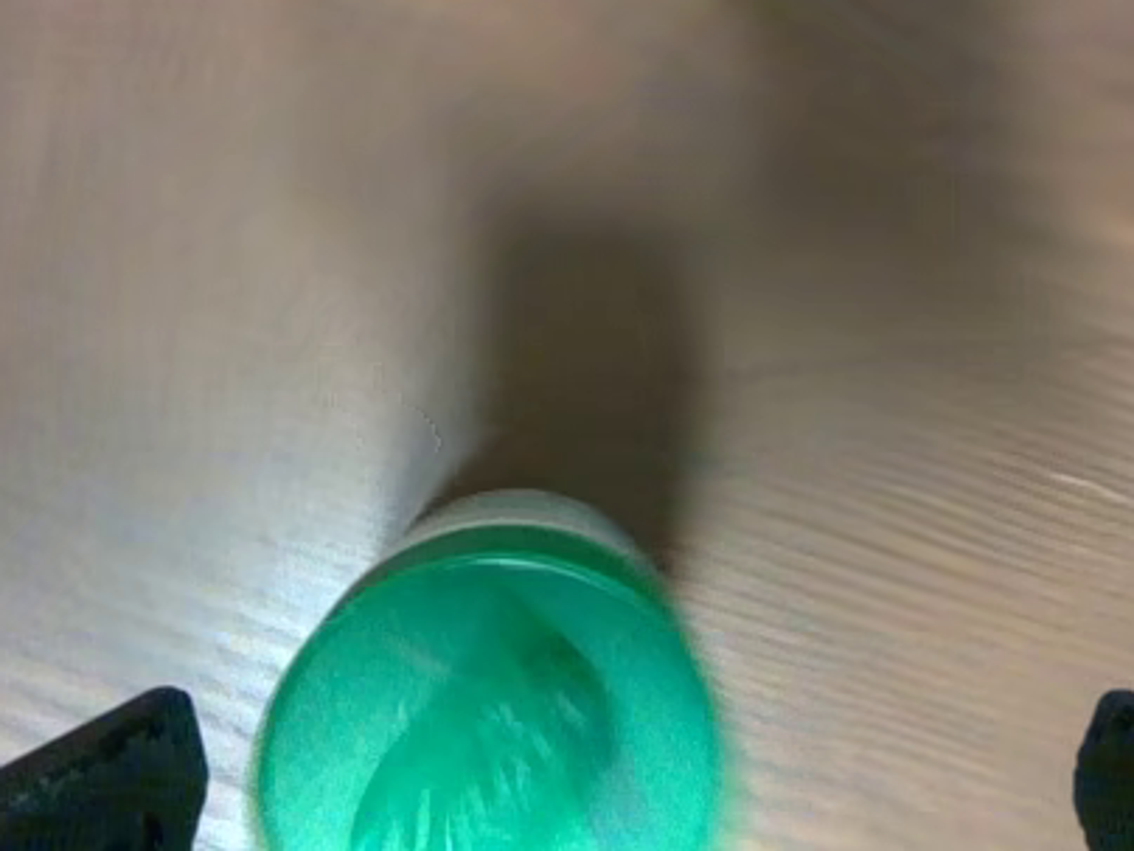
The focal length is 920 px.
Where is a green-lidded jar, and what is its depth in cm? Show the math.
Pixel: (495, 742)
Edges: (270, 707), (711, 707)
Size in the image = 711 - 270 = 441 px
Physical size: about 6.2 cm
Distance from the camera = focal length * physical size / size in the image = 920 * 6.2 / 441 = 12.9 cm
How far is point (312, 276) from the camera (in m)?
0.208
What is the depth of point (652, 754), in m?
0.130
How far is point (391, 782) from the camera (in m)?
0.125
